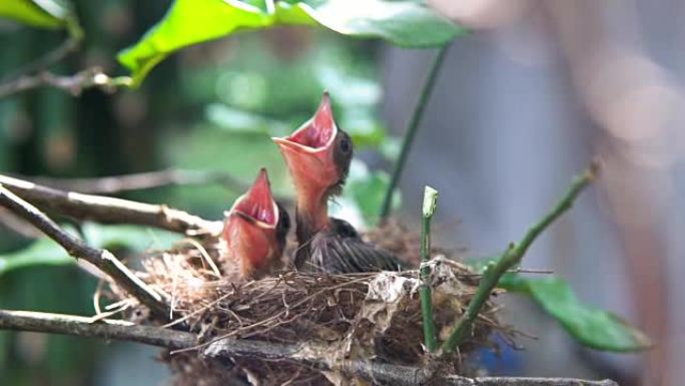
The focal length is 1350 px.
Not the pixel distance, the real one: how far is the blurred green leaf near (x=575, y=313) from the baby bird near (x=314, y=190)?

3.8 in.

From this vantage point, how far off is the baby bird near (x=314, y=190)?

17.6 in.

